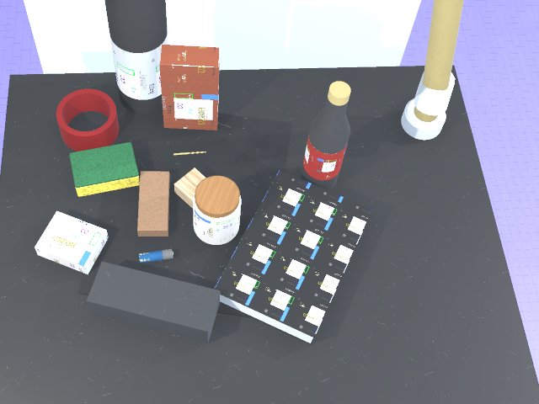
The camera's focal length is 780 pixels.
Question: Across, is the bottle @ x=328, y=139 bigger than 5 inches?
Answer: no

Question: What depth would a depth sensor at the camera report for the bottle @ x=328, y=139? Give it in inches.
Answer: approx. 44.8 inches

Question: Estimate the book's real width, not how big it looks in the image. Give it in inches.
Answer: approx. 6.3 inches

